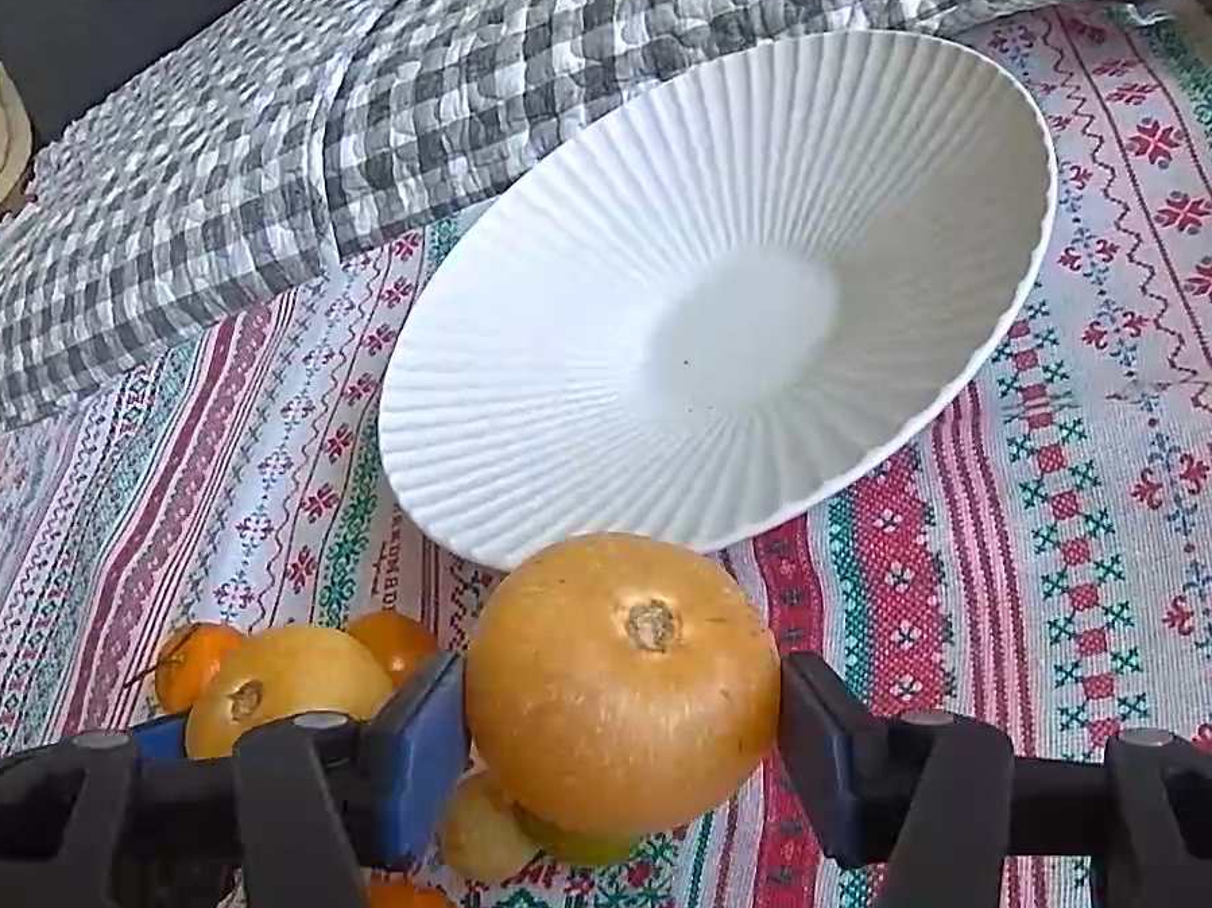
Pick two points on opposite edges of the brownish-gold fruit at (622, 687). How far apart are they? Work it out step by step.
True size ≈ 4.3 cm
Edge pixels: (622, 535), (622, 837)
Size in the image = 837 − 535 = 302 px
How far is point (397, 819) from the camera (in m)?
0.096
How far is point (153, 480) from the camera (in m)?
0.456
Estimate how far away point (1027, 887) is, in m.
0.165
